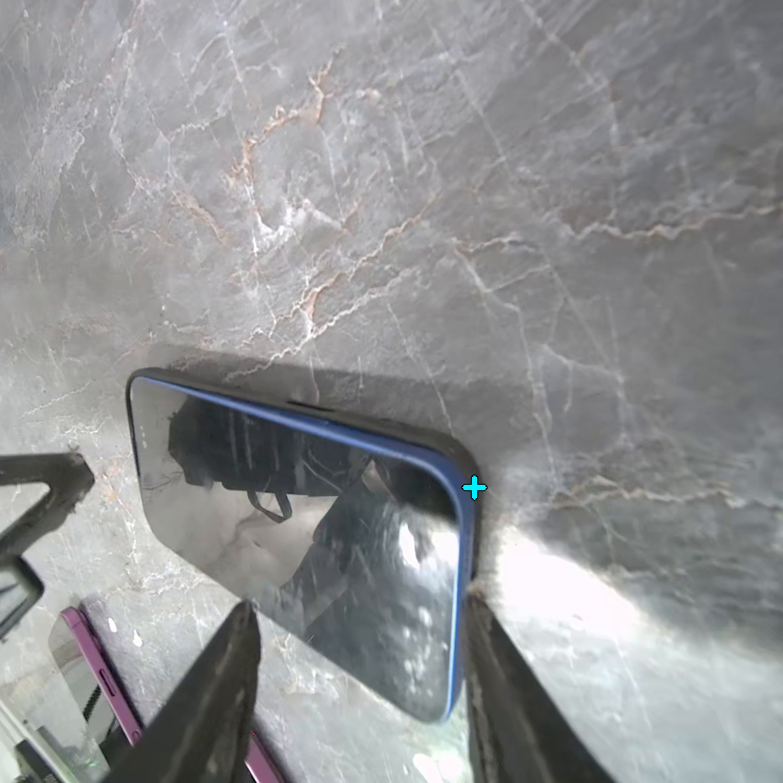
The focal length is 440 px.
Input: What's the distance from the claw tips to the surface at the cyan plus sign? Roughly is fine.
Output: 0.04 m.
